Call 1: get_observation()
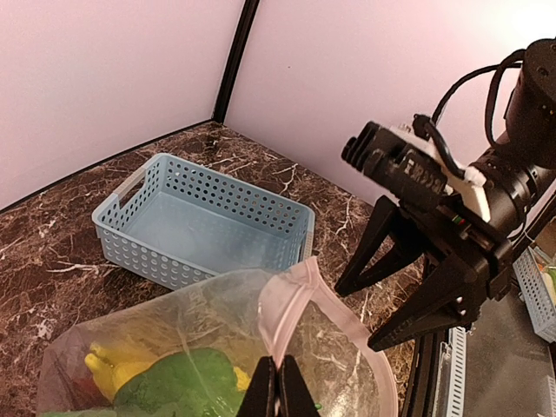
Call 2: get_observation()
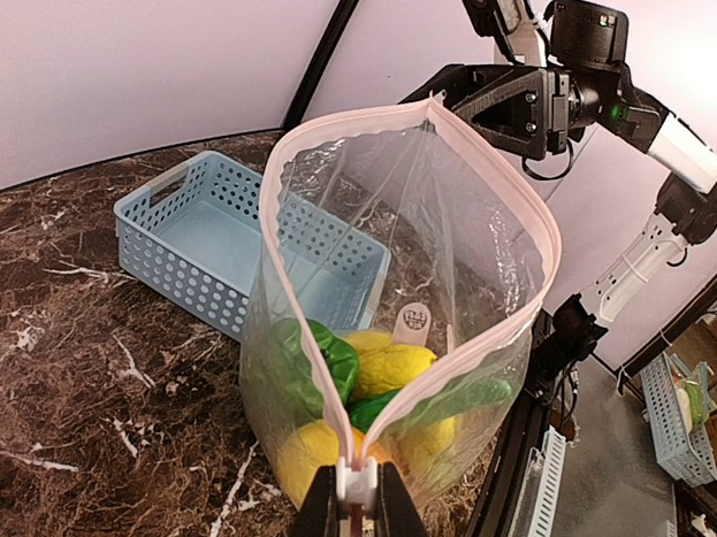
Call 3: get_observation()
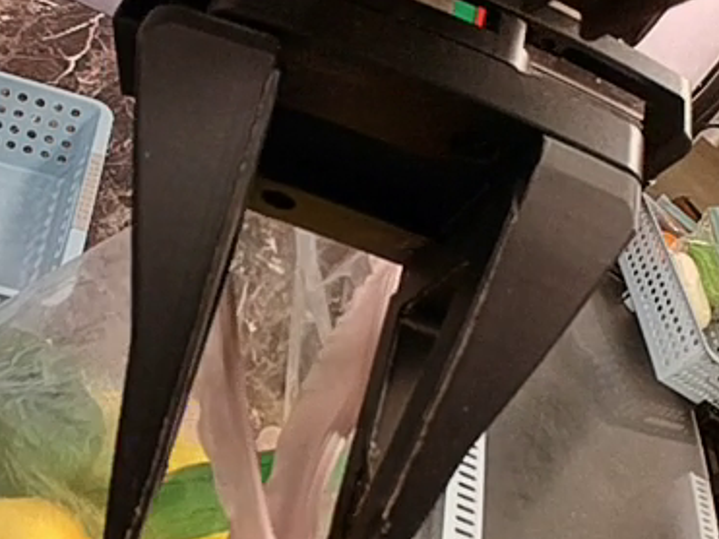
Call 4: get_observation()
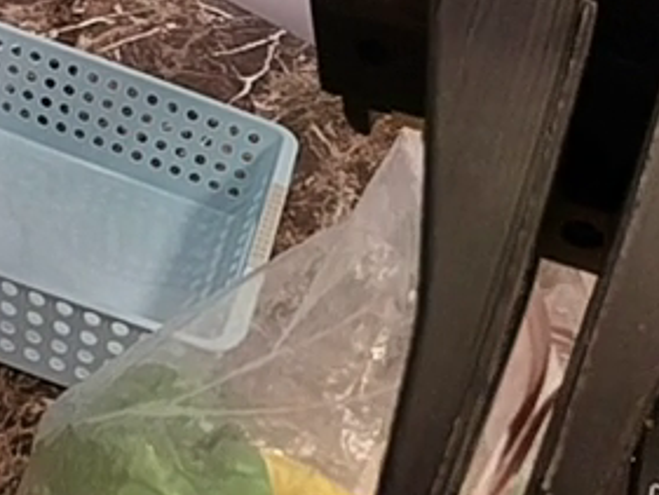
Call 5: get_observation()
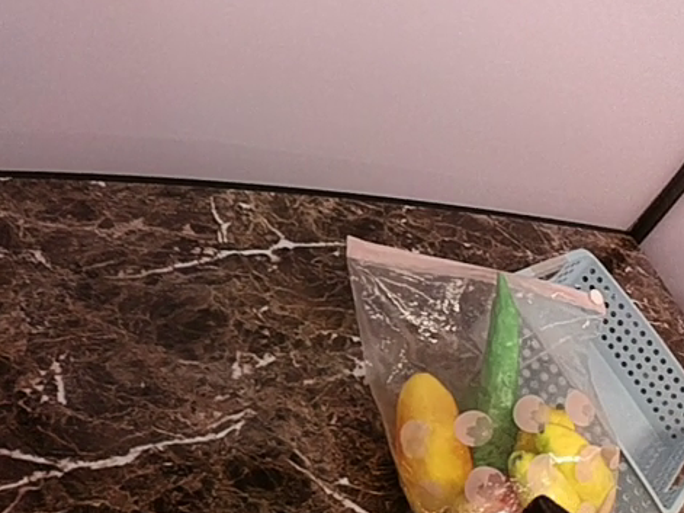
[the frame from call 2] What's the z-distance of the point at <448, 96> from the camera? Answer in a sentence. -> It's 28.5 centimeters away.
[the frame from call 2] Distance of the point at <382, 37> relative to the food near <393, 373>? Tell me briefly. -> Looks like 78.1 centimeters.
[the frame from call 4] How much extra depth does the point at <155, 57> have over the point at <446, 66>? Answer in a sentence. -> It's 61.6 centimeters farther away.
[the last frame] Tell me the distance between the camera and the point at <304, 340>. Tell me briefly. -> Roughly 45.1 centimeters.
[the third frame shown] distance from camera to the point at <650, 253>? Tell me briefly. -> 86.0 centimeters, roughly.
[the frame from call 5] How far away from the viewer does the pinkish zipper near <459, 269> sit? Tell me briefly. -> About 39.6 centimeters from the camera.
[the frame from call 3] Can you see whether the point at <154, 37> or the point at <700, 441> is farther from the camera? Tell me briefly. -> The point at <700, 441>.
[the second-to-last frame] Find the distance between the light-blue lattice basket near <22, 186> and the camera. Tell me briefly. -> About 52.5 centimeters.
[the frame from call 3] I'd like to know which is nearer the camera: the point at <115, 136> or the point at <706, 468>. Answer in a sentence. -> The nearer one is the point at <115, 136>.
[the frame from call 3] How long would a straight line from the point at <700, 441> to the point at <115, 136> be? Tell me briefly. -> Estimated: 79.0 centimeters.
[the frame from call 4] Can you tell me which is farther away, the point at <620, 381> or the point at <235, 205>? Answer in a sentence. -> The point at <235, 205>, it's more distant.
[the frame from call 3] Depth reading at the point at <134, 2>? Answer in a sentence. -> The depth is 10.7 centimeters.
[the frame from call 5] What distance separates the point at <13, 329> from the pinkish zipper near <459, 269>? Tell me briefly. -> Straight line: 37.3 centimeters.
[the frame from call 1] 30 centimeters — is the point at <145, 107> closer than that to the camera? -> No
